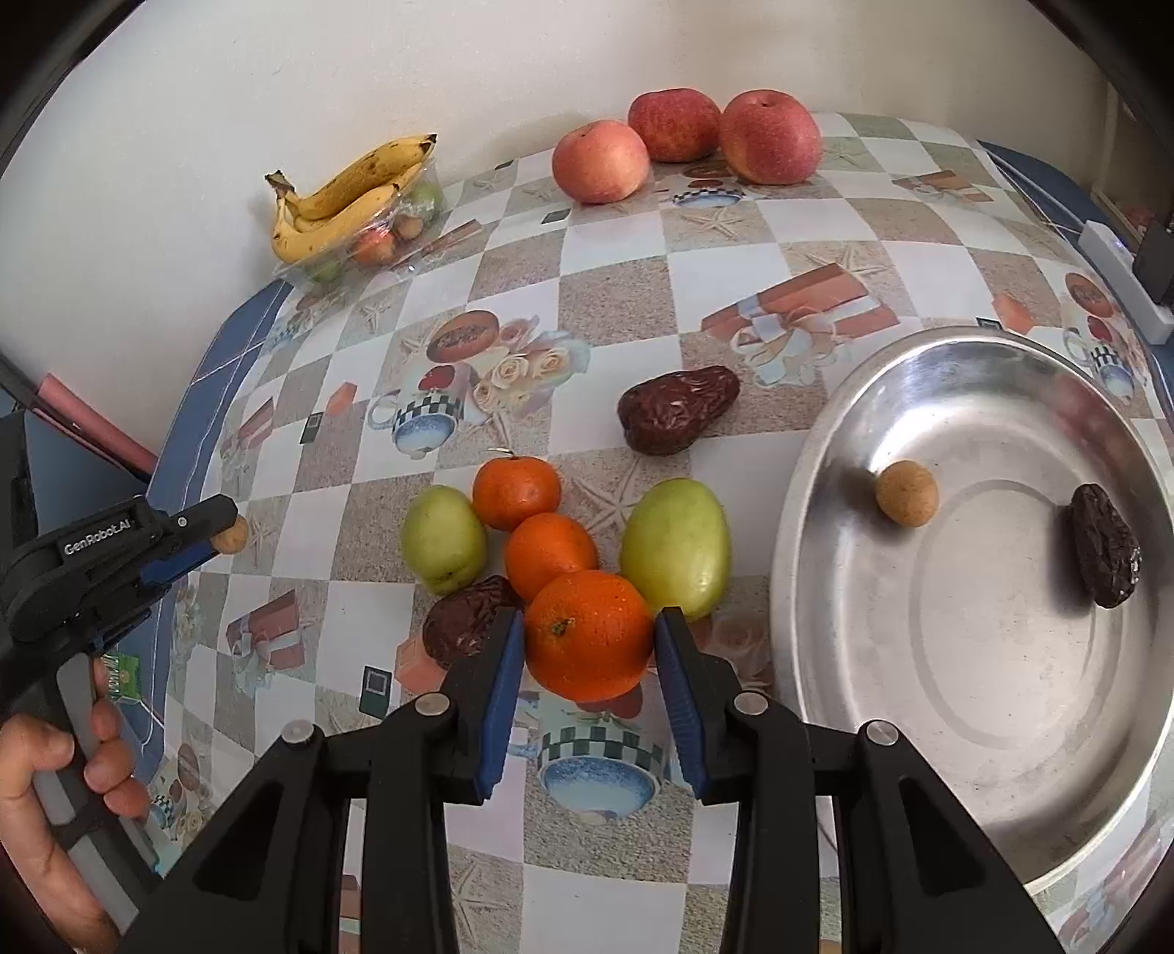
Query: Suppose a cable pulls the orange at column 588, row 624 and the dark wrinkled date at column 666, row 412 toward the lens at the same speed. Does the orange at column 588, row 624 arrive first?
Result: yes
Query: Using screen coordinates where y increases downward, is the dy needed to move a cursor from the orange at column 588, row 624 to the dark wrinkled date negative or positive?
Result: negative
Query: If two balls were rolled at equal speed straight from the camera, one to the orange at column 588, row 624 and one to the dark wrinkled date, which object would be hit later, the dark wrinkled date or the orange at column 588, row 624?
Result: the dark wrinkled date
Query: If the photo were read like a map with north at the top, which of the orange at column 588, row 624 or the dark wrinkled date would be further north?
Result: the dark wrinkled date
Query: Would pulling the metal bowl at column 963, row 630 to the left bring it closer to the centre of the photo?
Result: yes
